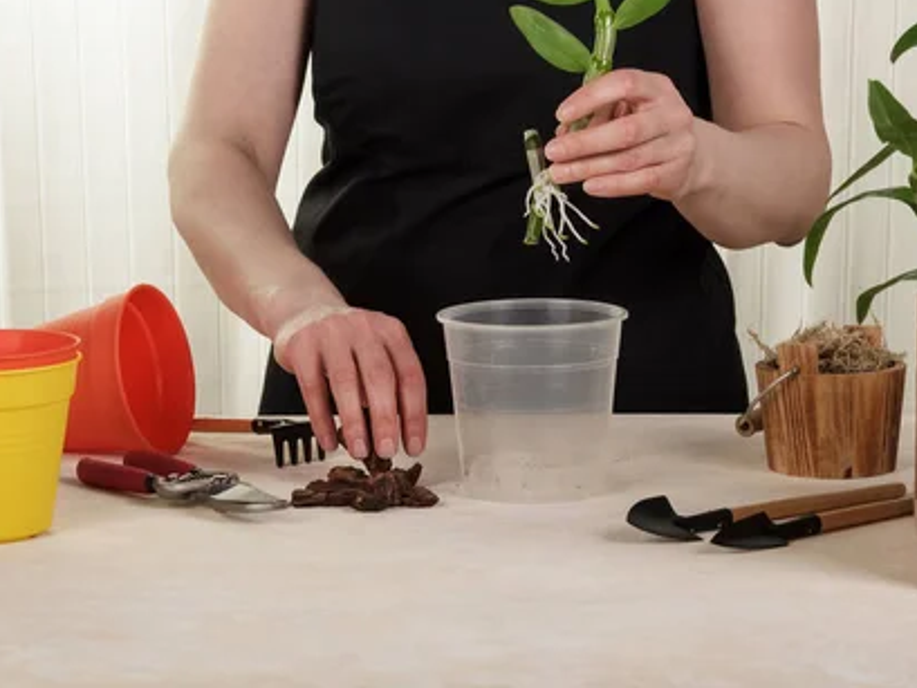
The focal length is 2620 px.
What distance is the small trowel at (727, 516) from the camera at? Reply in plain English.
Somewhere near 1.78 m.
